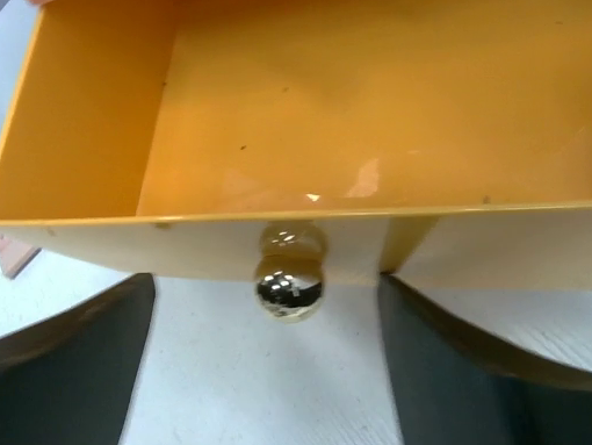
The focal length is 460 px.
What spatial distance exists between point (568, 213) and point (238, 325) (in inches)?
9.23

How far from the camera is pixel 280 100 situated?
0.208 metres

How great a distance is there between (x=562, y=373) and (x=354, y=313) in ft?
0.644

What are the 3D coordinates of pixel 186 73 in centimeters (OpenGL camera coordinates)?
(-5.7, 7.7, -23.7)

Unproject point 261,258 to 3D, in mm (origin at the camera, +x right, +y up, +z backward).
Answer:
(-11, -11, -142)

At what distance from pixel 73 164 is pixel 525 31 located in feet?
0.615

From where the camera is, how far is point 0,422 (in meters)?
0.068

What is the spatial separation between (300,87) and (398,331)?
12.3 cm

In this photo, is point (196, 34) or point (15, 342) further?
point (196, 34)

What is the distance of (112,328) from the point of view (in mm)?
113

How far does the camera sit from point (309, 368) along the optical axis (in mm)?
268

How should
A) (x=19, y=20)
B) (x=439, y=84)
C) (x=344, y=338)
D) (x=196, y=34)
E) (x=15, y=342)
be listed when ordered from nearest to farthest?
1. (x=15, y=342)
2. (x=439, y=84)
3. (x=196, y=34)
4. (x=344, y=338)
5. (x=19, y=20)

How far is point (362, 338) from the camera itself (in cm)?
26.1

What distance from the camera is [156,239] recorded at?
14.0 cm

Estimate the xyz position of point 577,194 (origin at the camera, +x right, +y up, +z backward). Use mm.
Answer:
(92, 9, -150)

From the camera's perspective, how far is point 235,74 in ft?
0.739

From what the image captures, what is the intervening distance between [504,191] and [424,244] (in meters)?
0.062

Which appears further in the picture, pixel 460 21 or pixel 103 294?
pixel 460 21

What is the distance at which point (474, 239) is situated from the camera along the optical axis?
11.0cm

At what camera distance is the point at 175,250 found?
14.8cm

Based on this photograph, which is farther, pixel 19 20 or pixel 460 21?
pixel 19 20

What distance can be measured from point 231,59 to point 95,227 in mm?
129

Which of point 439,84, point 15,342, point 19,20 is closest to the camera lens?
point 15,342
